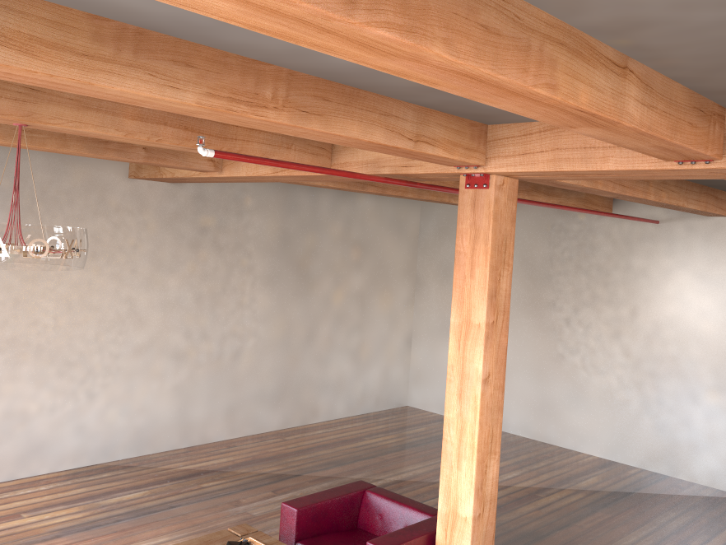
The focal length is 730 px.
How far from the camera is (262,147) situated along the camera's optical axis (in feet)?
17.1

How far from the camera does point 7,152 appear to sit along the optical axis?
7053 mm

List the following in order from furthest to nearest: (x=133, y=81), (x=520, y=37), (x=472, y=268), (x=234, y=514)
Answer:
(x=234, y=514) → (x=472, y=268) → (x=133, y=81) → (x=520, y=37)

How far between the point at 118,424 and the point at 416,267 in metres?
5.18

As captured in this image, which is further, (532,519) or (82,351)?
(82,351)

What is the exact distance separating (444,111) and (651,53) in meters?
1.68

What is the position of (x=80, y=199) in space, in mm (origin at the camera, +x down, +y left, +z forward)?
(-755, 2917, 7596)

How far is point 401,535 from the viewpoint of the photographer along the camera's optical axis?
16.6 feet

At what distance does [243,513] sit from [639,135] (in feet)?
17.2

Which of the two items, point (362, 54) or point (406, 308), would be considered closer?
point (362, 54)

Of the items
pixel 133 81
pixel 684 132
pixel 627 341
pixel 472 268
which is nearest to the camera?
pixel 133 81

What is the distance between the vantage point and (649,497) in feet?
26.0

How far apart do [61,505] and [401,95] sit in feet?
16.9

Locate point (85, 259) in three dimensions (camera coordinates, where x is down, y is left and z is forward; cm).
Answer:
(-8, 161, 429)

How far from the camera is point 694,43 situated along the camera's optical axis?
8.46ft

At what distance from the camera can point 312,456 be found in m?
8.70

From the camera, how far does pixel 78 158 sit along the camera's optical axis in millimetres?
7542

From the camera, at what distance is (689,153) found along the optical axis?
3505mm

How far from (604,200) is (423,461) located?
3.92 m

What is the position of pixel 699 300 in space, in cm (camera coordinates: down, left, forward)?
(33, -396, 849)

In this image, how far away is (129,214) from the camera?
800 cm

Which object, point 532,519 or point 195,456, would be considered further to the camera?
point 195,456

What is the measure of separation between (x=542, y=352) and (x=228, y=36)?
788cm
